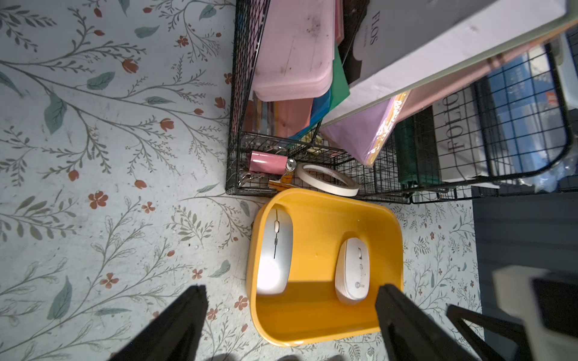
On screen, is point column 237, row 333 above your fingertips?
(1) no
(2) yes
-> (1)
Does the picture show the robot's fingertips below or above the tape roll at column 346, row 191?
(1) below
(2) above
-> (1)
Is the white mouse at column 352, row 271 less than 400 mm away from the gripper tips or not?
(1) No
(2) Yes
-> (2)
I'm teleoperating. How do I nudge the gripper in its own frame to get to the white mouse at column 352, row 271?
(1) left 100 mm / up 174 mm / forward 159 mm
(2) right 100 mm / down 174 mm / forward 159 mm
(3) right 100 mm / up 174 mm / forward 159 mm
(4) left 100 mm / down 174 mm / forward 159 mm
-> (2)
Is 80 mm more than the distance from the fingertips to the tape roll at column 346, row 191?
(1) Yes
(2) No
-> (2)
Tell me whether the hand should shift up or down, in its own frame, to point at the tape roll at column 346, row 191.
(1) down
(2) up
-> (1)
